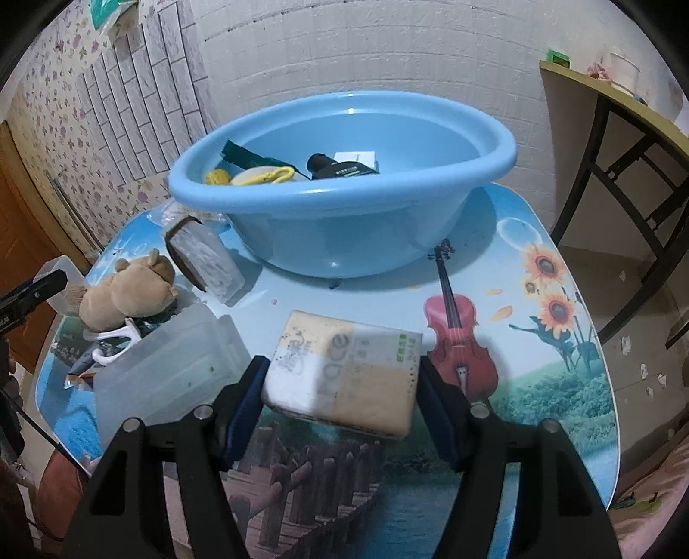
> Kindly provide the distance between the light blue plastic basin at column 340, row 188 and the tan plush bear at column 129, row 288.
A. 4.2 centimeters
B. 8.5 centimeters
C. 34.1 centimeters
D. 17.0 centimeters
D
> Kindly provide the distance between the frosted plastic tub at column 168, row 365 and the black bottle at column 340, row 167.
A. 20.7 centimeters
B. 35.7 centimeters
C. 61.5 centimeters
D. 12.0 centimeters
A
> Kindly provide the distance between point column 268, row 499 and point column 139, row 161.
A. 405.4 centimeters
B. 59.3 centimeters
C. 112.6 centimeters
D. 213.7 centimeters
C
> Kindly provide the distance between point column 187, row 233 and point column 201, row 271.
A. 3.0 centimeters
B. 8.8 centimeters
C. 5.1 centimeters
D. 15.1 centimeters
A
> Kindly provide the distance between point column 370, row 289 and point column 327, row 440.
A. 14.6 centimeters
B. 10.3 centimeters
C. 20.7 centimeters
B
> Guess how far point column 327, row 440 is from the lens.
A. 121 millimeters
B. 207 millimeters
A
